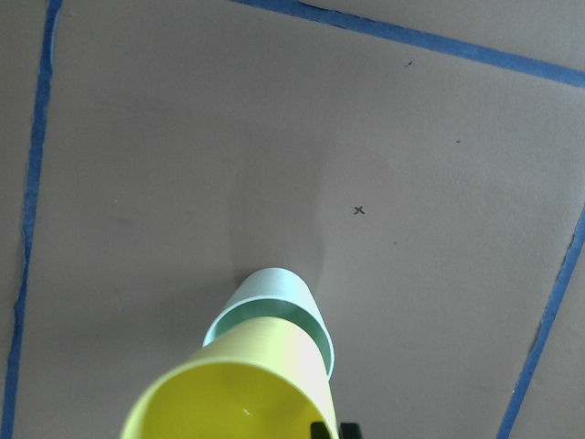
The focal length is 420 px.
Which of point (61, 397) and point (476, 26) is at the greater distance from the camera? Point (61, 397).
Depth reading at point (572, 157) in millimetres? 303 millimeters.
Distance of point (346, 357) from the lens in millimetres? 335 millimeters.
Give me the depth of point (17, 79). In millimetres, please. 291 millimeters.
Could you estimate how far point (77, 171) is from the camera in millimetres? 304 millimeters.
